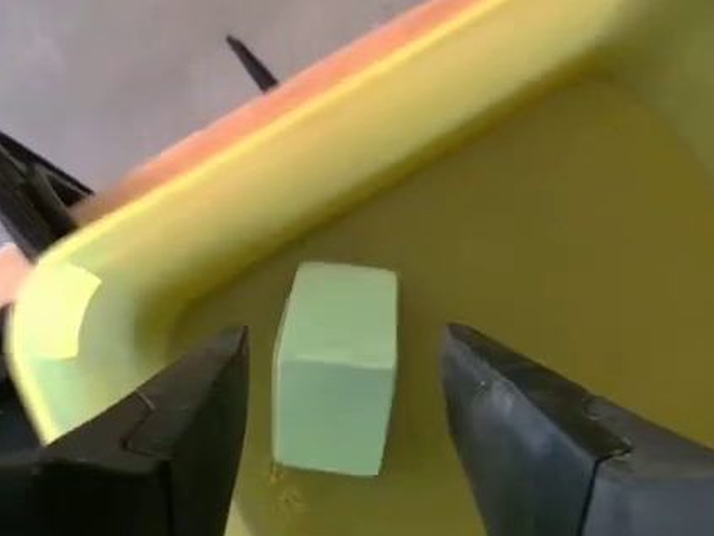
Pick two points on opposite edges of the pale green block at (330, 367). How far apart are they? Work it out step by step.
True size ≈ 2.5 cm
Edge pixels: (274, 363), (394, 373)
Apparent size = √((394 - 274)² + (373 - 363)²) = 120 px
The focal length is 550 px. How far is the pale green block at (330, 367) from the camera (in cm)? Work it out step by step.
Depth = focal length · true size / apparent size = 550 · 2.5 / 120 = 11.5 cm
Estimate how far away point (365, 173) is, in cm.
15.2
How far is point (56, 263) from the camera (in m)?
0.114
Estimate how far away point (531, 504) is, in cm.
7.3
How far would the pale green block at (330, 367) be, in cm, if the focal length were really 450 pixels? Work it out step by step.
Depth = focal length · true size / apparent size = 450 · 2.5 / 120 = 9.4 cm
